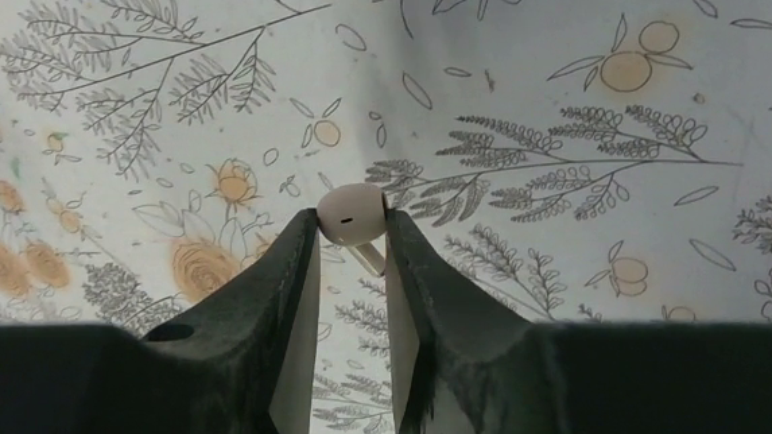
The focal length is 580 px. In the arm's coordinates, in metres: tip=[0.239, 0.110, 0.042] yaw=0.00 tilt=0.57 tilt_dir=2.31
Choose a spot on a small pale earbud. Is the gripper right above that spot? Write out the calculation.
Small pale earbud: at (352, 206)
Spot straight below the gripper: (352, 223)
Offset right in the picture ~ 0.001 m
Offset up in the picture ~ 0.006 m
Picture right, in the arm's axes = (cos(yaw), sin(yaw)) = (cos(0.00), sin(0.00)) = (1.000, 0.000)
Picture up, in the arm's axes = (-sin(yaw), cos(yaw)) = (0.000, 1.000)
Move = offset right * picture right + offset up * picture up = 0.001 * (1.000, 0.000) + 0.006 * (0.000, 1.000) = (0.001, 0.006) m
Target = tip + move = (0.239, 0.110) + (0.001, 0.006) = (0.240, 0.116) m
Length of the move = sqrt(0.001**2 + 0.006**2) = 0.006 m
Lined up (within 0.02 m)? 0.006 < 0.02, so yes
